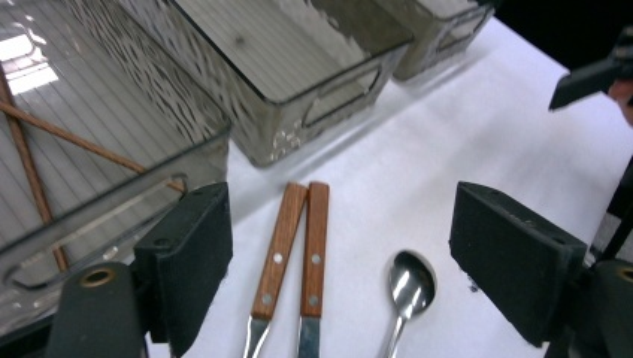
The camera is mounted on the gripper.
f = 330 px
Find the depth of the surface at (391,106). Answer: 32.9 centimetres
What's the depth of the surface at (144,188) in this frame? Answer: 15.4 centimetres
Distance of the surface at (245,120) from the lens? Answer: 22.2 centimetres
